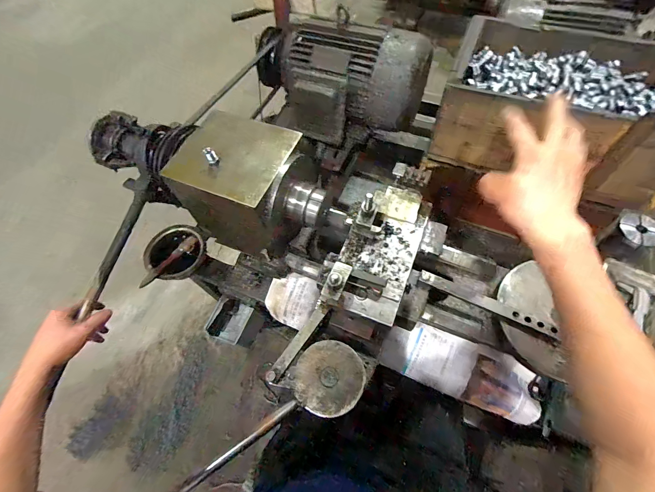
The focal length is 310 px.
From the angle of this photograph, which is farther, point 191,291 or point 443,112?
point 191,291

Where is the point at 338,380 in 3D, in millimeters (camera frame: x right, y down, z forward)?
(16, 190, 443)

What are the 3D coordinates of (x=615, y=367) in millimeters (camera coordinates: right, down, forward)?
(247, 104, 269)

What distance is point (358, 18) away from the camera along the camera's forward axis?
123.7 cm

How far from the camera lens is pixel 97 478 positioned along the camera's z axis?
3.603ft

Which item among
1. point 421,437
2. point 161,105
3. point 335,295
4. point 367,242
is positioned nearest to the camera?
point 335,295

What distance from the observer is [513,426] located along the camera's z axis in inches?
22.14

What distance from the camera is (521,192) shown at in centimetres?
31.5

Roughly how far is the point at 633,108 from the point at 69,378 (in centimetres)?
174.1

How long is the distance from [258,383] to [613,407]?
121.5 cm

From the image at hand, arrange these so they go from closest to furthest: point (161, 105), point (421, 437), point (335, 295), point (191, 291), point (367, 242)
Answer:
point (335, 295)
point (367, 242)
point (421, 437)
point (161, 105)
point (191, 291)

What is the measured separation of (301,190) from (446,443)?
0.525 meters

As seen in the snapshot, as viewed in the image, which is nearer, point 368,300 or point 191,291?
point 368,300

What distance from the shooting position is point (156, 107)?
85.0cm

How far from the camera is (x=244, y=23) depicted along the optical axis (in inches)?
39.63

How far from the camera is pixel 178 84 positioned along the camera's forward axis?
88.2cm

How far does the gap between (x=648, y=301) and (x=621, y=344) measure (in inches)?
18.68

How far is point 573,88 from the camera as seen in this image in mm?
495

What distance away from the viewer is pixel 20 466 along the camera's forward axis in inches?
14.60

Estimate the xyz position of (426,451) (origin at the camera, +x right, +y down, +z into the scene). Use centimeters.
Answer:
(17.9, 37.3, 56.9)

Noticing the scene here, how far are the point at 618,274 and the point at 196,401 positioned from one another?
56.01 inches

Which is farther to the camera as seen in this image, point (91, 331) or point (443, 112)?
point (443, 112)

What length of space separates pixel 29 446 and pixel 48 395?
5.6cm
